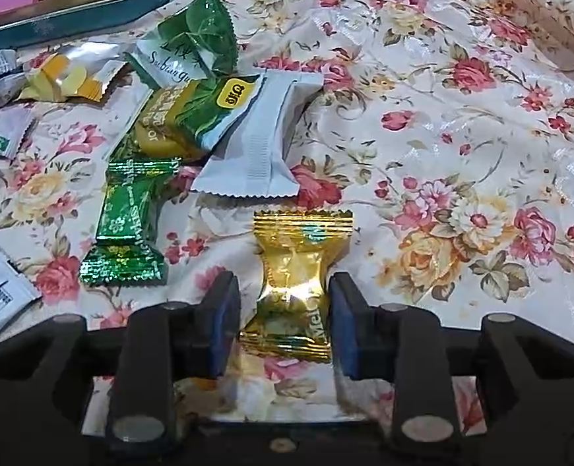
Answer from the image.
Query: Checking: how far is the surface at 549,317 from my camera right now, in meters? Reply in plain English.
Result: The distance between the lens and the surface at 549,317 is 0.155 meters.
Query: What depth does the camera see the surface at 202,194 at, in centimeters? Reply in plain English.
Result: From the viewpoint of this photo, the surface at 202,194 is 20.4 centimeters away.
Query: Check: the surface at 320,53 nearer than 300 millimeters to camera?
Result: Yes
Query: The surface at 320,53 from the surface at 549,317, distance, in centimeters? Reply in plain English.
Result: The segment joining the surface at 320,53 and the surface at 549,317 has a length of 18.3 centimeters.
